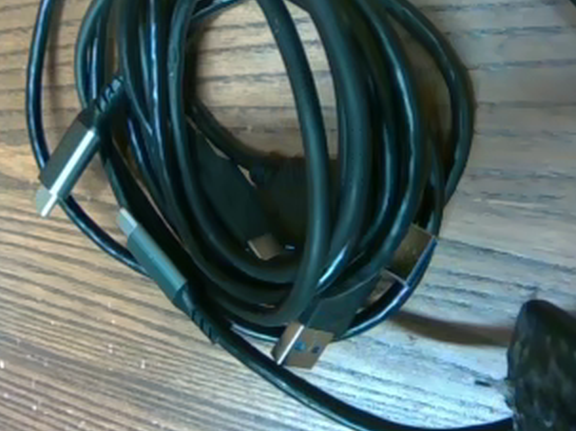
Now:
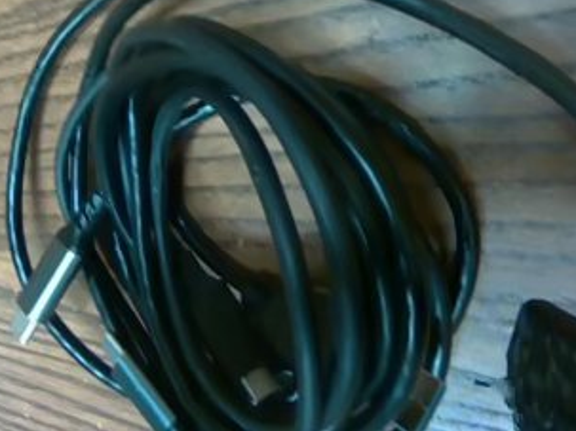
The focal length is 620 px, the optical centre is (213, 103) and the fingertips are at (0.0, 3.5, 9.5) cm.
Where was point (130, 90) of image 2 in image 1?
out of view
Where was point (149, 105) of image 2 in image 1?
out of view
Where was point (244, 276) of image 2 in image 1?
[253, 157]
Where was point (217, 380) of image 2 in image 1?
[227, 241]
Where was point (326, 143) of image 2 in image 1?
[350, 11]
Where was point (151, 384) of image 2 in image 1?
[163, 252]
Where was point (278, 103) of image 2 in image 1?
out of view
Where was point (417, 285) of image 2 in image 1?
[418, 152]
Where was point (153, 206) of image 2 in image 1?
[169, 89]
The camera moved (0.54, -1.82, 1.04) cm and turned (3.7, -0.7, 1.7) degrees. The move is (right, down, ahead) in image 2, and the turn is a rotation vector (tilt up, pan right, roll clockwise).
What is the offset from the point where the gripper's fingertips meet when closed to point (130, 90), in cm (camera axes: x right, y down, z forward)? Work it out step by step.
Match in image 1: out of view, so can't triangulate
Depth ≈ 13.9 cm
Right of the camera = (x − centre x) × depth ÷ focal length = (130 − 213) × 13.9 ÷ 620 = -1.9 cm
Down from the camera = (y − centre y) × depth ÷ focal length = (90 − 103) × 13.9 ÷ 620 = -0.3 cm
From the fingertips = (right, down, depth) − fingertips = (-1.9, -0.3, 13.9) − (0.0, 3.5, 9.5) = (-1.9, -3.8, 4.4) cm
Between the fingers? no
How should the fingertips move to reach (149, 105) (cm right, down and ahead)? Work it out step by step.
Match in image 1: out of view, so can't triangulate
Depth ≈ 14.3 cm
Right of the camera = (x − centre x) × depth ÷ focal length = (149 − 213) × 14.3 ÷ 620 = -1.5 cm
Down from the camera = (y − centre y) × depth ÷ focal length = (105 − 103) × 14.3 ÷ 620 = 0.0 cm
From the fingertips = (right, down, depth) − fingertips = (-1.5, 0.0, 14.3) − (0.0, 3.5, 9.5) = (-1.5, -3.5, 4.8) cm
Between the fingers? no
